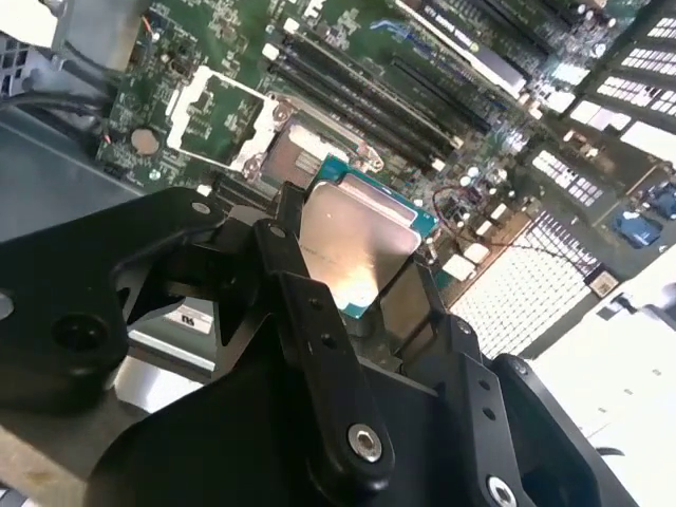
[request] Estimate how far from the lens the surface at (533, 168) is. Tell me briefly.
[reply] From where the picture was taken, the surface at (533, 168) is about 314 millimetres away.
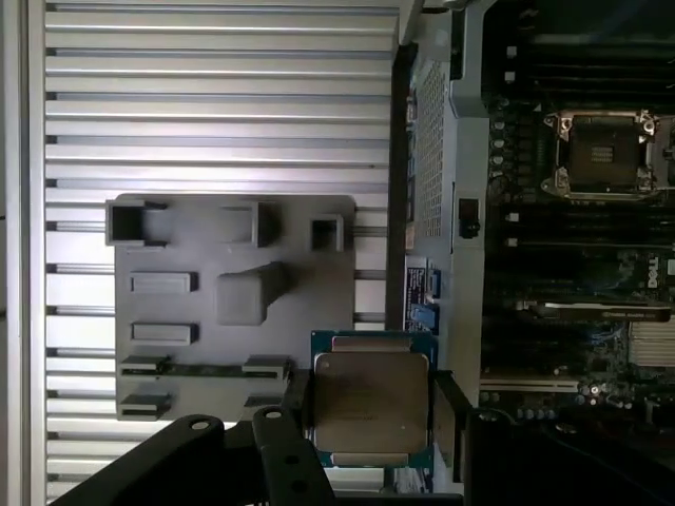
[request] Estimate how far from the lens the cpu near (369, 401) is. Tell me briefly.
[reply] From where the picture was taken, the cpu near (369, 401) is about 156 millimetres away.
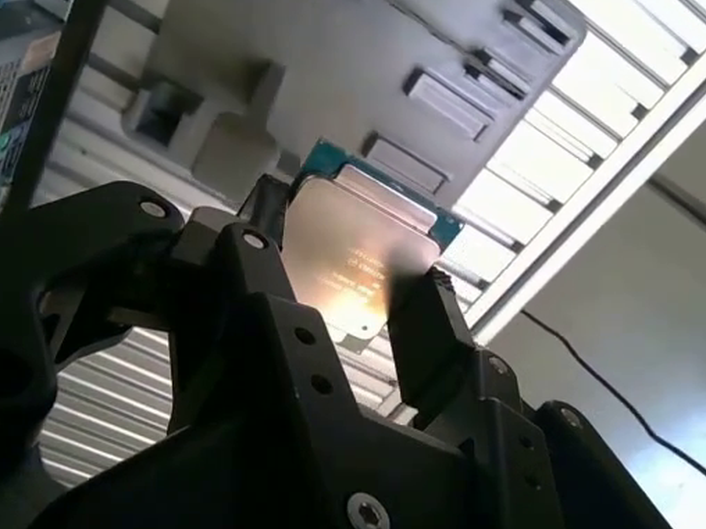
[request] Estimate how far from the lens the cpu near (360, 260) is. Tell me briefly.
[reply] From where the picture was taken, the cpu near (360, 260) is about 137 millimetres away.
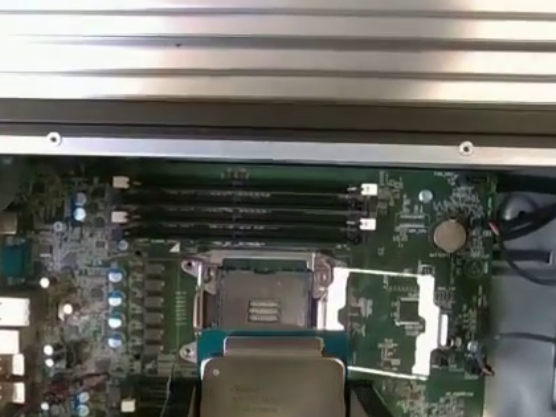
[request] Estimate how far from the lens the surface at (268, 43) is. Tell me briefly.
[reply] From where the picture was taken, the surface at (268, 43) is about 176 millimetres away.
